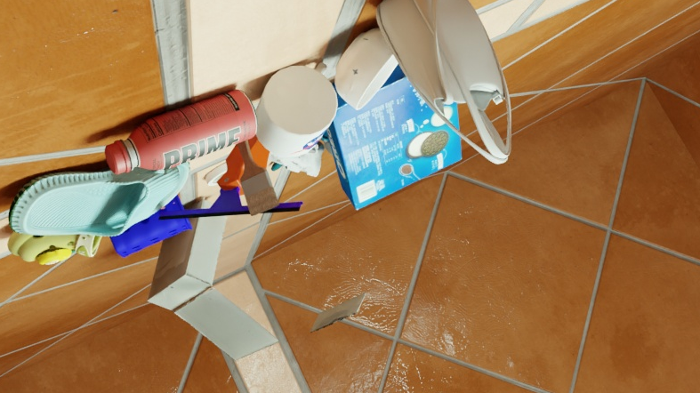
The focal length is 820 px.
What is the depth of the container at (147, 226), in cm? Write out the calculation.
Edges: (112, 243), (184, 207)
True size ≈ 12.0 cm
Size in pixels = √((184 − 112)² + (243 − 207)²) = 80 px
Distance = focal length × true size / size in pixels = 820 × 12.0 / 80 = 123.0 cm
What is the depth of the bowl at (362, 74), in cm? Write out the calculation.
Edges: (387, 41), (339, 95)
True size ≈ 9.0 cm
Size in pixels = √((387 − 339)² + (95 − 41)²) = 72 px
Distance = focal length × true size / size in pixels = 820 × 9.0 / 72 = 102.5 cm
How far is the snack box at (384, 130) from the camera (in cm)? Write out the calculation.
Edges: (341, 187), (453, 129)
True size ≈ 19.2 cm
Size in pixels = √((453 − 341)² + (187 − 129)²) = 126 px
Distance = focal length × true size / size in pixels = 820 × 19.2 / 126 = 125.0 cm
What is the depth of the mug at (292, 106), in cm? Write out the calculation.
Edges: (292, 65), (292, 157)
True size ≈ 11.6 cm
Size in pixels = 157 − 65 = 92 px
Distance = focal length × true size / size in pixels = 820 × 11.6 / 92 = 103.4 cm
